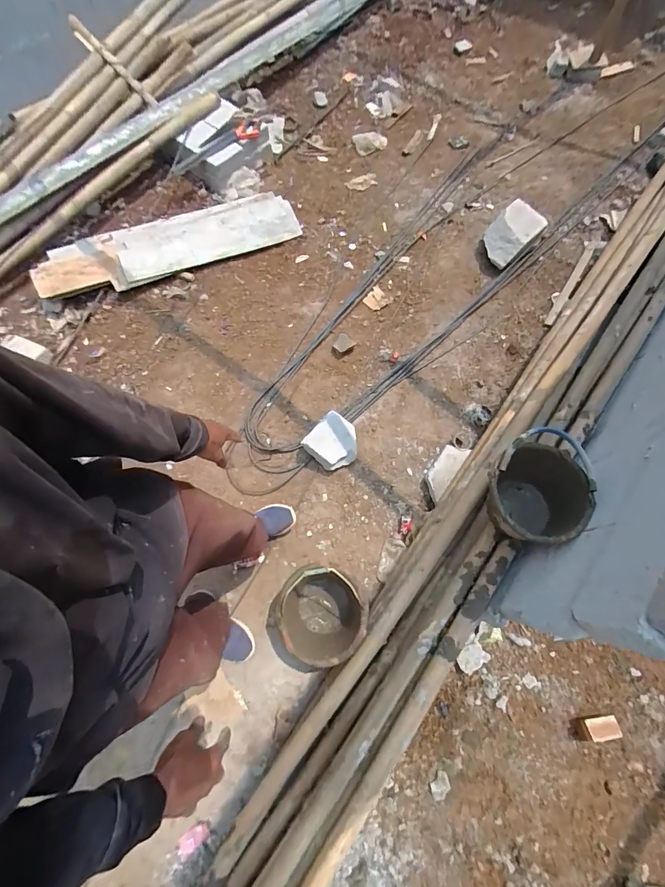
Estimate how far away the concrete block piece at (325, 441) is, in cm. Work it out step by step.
Opposite edges: (315, 425), (353, 461)
True size ≈ 21.1 cm
Apparent size = √((353 − 315)² + (461 − 425)²) = 52 px
Focal length ≈ 370 px
Distance = focal length × true size / apparent size = 370 × 21.1 / 52 = 150.1 cm
